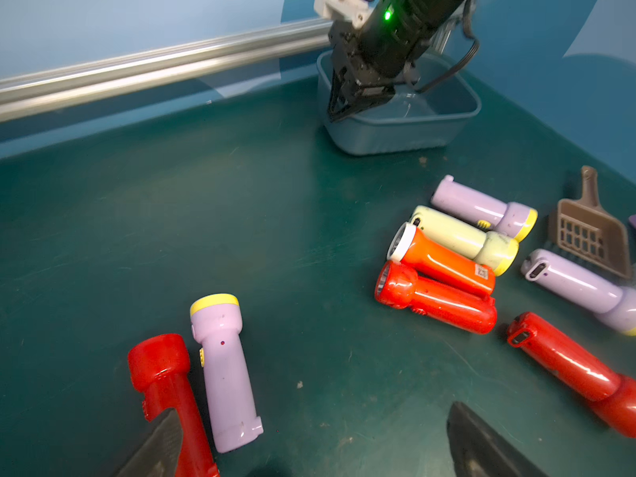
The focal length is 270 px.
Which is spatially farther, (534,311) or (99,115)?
(99,115)

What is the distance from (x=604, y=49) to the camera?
0.440 m

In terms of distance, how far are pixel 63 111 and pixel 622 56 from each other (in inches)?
32.22

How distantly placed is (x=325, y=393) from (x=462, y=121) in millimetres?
391

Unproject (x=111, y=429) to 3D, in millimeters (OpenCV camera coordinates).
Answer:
(-171, 148, 212)

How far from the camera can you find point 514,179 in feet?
1.364

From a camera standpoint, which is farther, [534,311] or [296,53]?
[296,53]

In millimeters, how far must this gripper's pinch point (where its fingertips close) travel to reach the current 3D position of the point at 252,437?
141

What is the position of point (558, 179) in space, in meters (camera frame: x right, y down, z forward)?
(0.376, -0.086, 0.428)

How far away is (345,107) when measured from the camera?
0.326 metres

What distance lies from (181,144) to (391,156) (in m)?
0.310

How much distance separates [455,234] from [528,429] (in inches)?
7.40

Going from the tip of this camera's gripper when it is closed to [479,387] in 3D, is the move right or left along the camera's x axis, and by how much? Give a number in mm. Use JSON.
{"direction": "right", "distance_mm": 159}

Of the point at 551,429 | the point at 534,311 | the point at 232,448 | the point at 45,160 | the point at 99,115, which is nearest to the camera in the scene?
the point at 232,448

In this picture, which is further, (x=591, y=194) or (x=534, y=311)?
(x=591, y=194)

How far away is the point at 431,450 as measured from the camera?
22.8cm

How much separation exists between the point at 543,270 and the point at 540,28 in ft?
1.471

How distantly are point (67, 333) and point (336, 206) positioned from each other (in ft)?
1.010

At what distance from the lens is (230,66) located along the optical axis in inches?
16.24

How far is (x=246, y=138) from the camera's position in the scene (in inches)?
15.84

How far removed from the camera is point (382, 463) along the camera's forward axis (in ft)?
0.720

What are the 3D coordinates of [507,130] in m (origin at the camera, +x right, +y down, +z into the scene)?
(0.331, -0.175, 0.479)

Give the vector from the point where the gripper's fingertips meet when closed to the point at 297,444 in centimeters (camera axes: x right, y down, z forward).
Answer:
(-1.6, 11.0, 12.6)

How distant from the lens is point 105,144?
37.1 centimetres

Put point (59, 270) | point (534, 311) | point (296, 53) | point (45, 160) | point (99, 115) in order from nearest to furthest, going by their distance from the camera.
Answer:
point (59, 270) → point (534, 311) → point (45, 160) → point (99, 115) → point (296, 53)

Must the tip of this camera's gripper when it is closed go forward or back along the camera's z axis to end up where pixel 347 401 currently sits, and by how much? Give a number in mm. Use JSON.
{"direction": "forward", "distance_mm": 147}

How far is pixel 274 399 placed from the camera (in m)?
0.235
